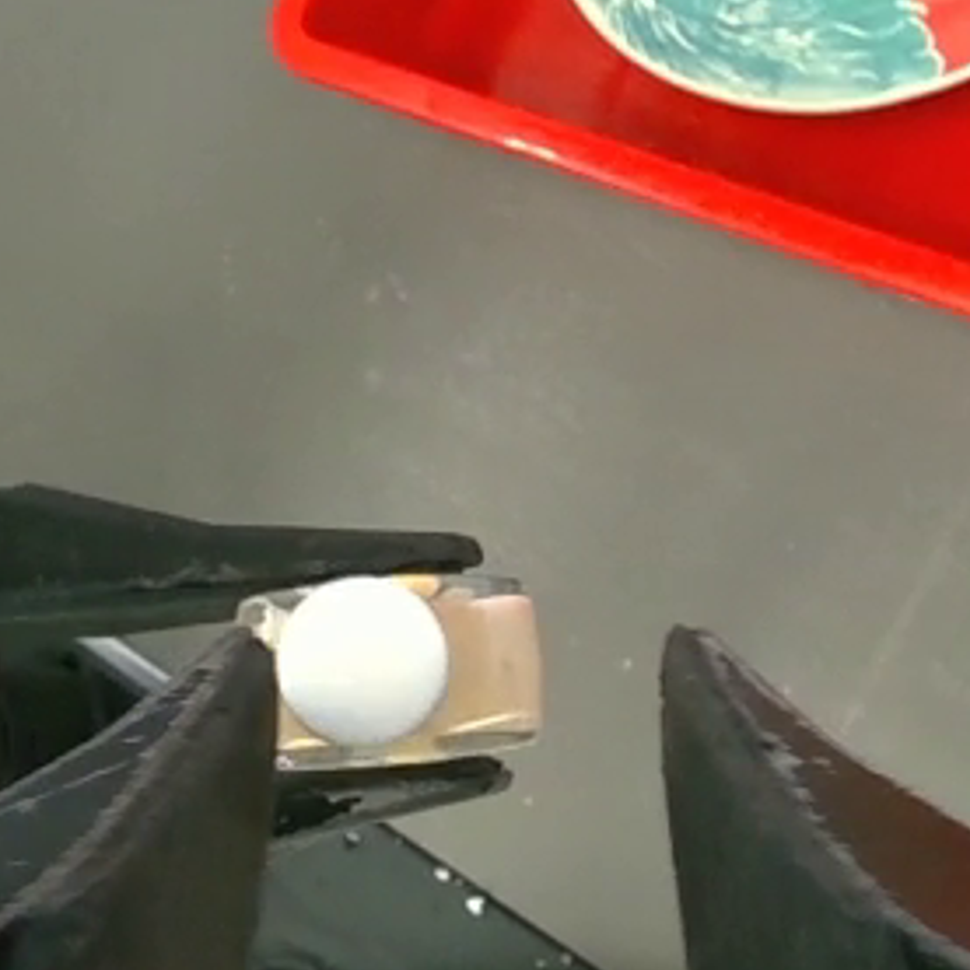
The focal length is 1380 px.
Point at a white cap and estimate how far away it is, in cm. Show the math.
Location: (358, 646)
Endpoints: (362, 579), (362, 747)
Size in the image = 747 - 579 = 168 px
Actual size ≈ 1.9 cm
Distance from the camera = focal length · actual size / size in the image = 1380 · 1.9 / 168 = 15.6 cm
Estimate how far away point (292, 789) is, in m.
0.163
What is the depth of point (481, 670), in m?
0.170
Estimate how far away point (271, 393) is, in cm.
55.9
